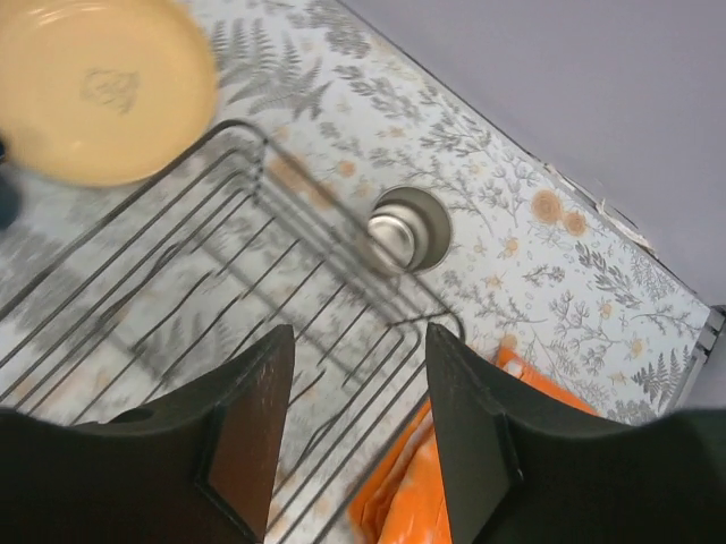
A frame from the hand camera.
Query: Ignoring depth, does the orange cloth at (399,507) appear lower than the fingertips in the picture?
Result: yes
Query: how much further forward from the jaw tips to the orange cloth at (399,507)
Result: 0.9 cm
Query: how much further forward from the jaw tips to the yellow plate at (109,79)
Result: 32.1 cm
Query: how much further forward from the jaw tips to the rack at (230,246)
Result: 21.2 cm
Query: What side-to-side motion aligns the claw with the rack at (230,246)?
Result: left 12.5 cm
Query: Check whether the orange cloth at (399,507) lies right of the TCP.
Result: yes
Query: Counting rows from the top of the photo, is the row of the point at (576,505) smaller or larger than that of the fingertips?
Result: larger
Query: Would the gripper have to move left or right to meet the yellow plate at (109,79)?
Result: left
